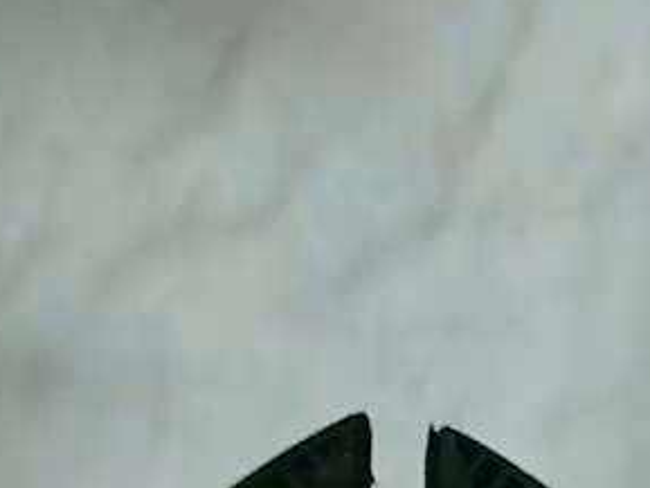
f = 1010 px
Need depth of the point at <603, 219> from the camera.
Approximately 19.0 cm
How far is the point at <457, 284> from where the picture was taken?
Approximately 19.3 cm
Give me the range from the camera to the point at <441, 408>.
Approximately 19.8 cm
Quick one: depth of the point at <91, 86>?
Approximately 19.1 cm
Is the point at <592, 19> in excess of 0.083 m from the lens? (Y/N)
Y
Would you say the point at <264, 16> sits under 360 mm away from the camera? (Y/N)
Y
